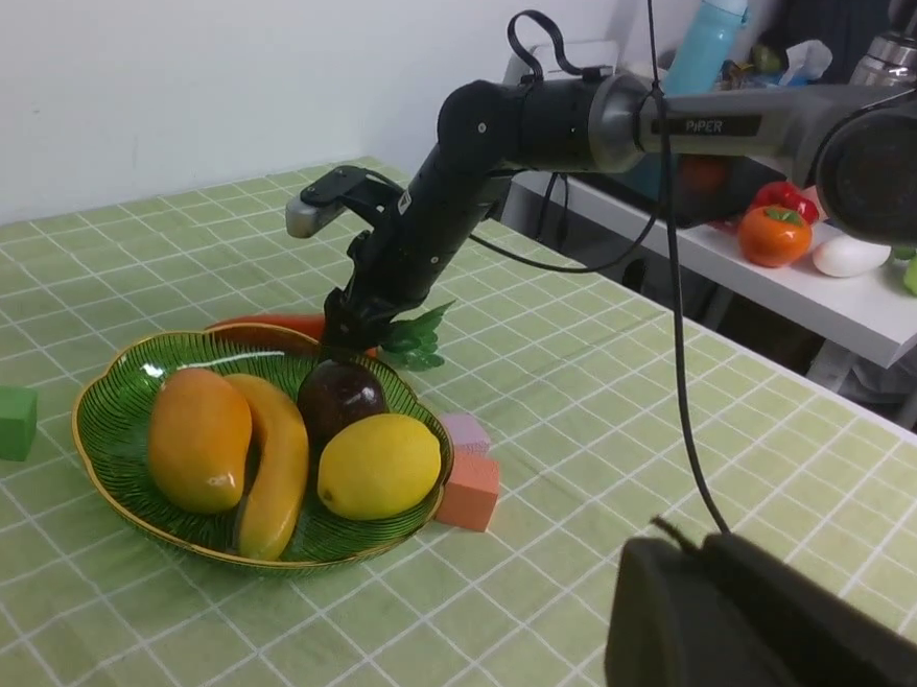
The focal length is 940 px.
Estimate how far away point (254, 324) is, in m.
0.71
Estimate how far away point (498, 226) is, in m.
1.07
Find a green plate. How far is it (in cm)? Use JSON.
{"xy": [266, 351], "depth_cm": 71.3}
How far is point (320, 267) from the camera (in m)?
0.91
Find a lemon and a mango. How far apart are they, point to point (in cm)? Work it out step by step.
Lemon: pixel (382, 455), depth ≈ 58.4 cm
Mango: pixel (202, 408), depth ≈ 59.6 cm
Difference in the image plane ≈ 11.7 cm
Depth difference = 59.6 − 58.4 = 1.2 cm
Straight-line distance = √(difference in the image plane² + depth difference²) = √(11.7² + 1.2²) = 11.8 cm
